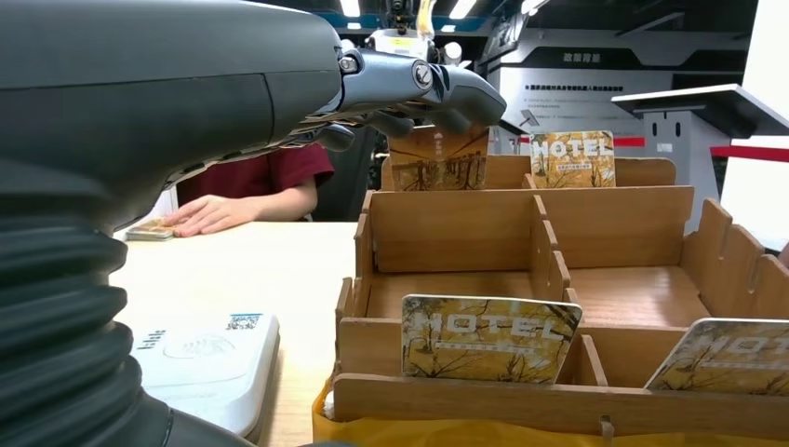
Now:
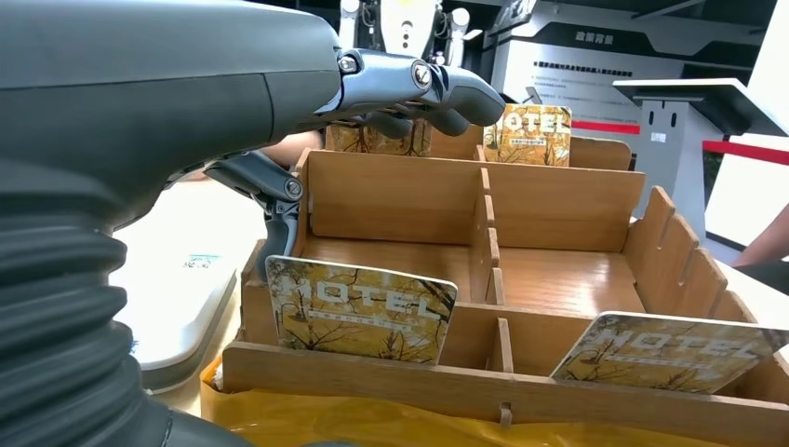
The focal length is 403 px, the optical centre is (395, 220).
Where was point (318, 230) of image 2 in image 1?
[384, 267]
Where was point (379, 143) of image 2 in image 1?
[436, 182]
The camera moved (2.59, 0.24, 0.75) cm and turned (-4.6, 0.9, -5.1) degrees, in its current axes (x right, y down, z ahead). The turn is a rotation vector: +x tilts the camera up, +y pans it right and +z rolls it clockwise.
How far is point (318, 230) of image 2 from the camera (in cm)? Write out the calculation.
In image 1: (384, 267)
Lens distortion: small
With the camera's turn undone = (384, 267) rotated by (4.6, -0.9, 5.1) degrees = (375, 233)
Shift in x = 375 − 318 = 57 px
Pixels from centre = 375 − 395 = -20 px
Depth = (focal length × move right − pixels from centre × move ahead) / shift = (403 × 2.59 − (-20) × 0.75) / 57 = (1043.77 − (-15)) / 57 = 1058.77 / 57 = 18.6 cm
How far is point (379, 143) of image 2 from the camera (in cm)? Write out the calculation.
In image 1: (436, 182)
Lens distortion: small
With the camera's turn undone = (436, 182) rotated by (4.6, -0.9, 5.1) degrees = (435, 153)
Shift in x = 435 − 379 = 56 px
Pixels from centre = 435 − 395 = 40 px
Depth = (focal length × move right − pixels from centre × move ahead) / shift = (403 × 2.59 − 40 × 0.75) / 56 = (1043.77 − 30) / 56 = 1013.77 / 56 = 18.1 cm
